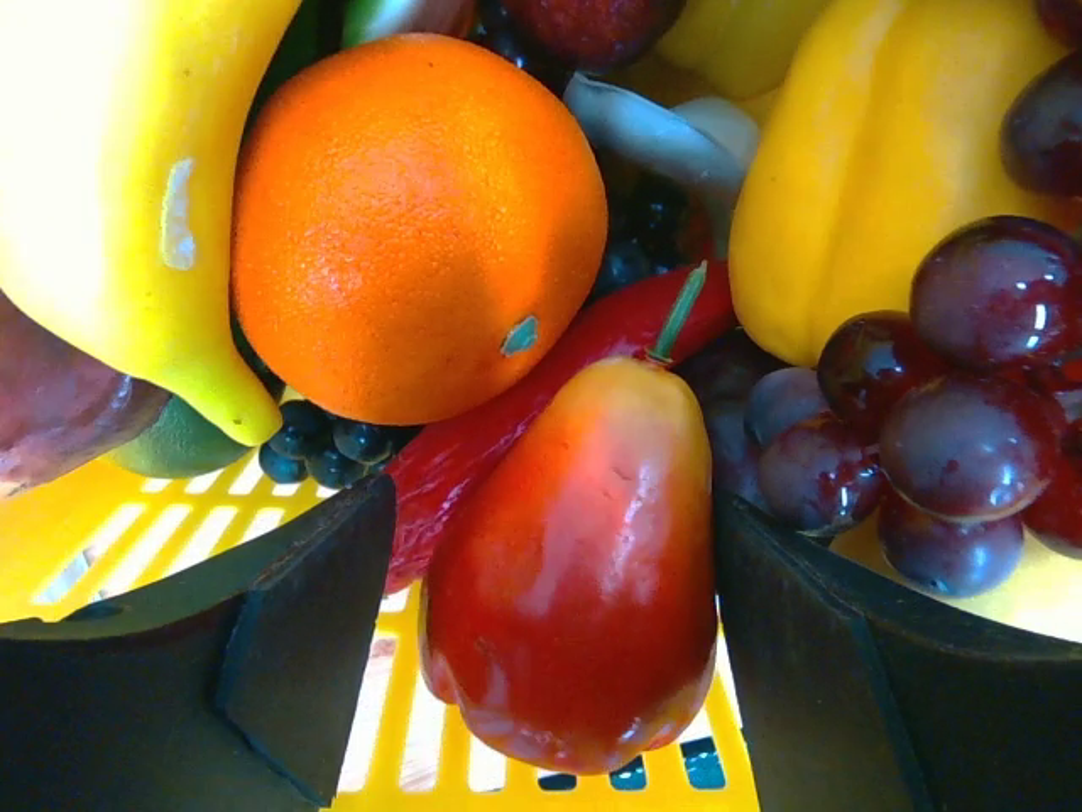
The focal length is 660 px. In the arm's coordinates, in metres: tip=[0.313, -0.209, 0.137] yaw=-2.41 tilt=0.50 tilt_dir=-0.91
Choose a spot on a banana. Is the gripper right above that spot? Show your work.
Banana: pixel (120, 186)
Spot straight below the gripper: (548, 494)
Offset right in the image ≈ -0.060 m
Offset up in the image ≈ 0.067 m
Image right, in the arm's axes = (cos(yaw), sin(yaw)) = (cos(-2.41), sin(-2.41)) = (-0.744, -0.668)
Image up, in the arm's axes = (-sin(yaw), cos(yaw)) = (0.668, -0.744)
Move = offset right × image right + offset up × image up = -0.060 × (-0.744, -0.668) + 0.067 × (0.668, -0.744) = (0.089, -0.010) m
Target = tip + move = (0.313, -0.209) + (0.089, -0.010) = (0.402, -0.219) m
Length of the move = √(0.089² + (-0.010)²) = 0.090 m
Lined up (within 0.02 m)? 0.090 ≥ 0.02, so no
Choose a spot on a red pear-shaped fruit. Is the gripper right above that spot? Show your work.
Red pear-shaped fruit: pixel (567, 576)
Spot straight below the gripper: (548, 494)
Offset right in the image ≈ 0.003 m
Offset up in the image ≈ 0.003 m
Image right, in the arm's axes = (cos(yaw), sin(yaw)) = (cos(-2.41), sin(-2.41)) = (-0.744, -0.668)
Image up, in the arm's axes = (-sin(yaw), cos(yaw)) = (0.668, -0.744)
Move = offset right × image right + offset up × image up = 0.003 × (-0.744, -0.668) + 0.003 × (0.668, -0.744) = (0.000, -0.004) m
Target = tip + move = (0.313, -0.209) + (0.000, -0.004) = (0.313, -0.213) m
Length of the move = √(0.000² + (-0.004)²) = 0.004 m
Lined up (within 0.02 m)? 0.004 < 0.02, so yes
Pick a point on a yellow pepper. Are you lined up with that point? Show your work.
Yellow pepper: pixel (879, 170)
Spot straight below the gripper: (548, 494)
Offset right in the image ≈ 0.056 m
Offset up in the image ≈ 0.071 m
Image right, in the arm's axes = (cos(yaw), sin(yaw)) = (cos(-2.41), sin(-2.41)) = (-0.744, -0.668)
Image up, in the arm's axes = (-sin(yaw), cos(yaw)) = (0.668, -0.744)
Move = offset right × image right + offset up × image up = 0.056 × (-0.744, -0.668) + 0.071 × (0.668, -0.744) = (0.006, -0.090) m
Target = tip + move = (0.313, -0.209) + (0.006, -0.090) = (0.319, -0.299) m
Length of the move = √(0.006² + (-0.090)²) = 0.090 m
Lined up (within 0.02 m)? 0.090 ≥ 0.02, so no
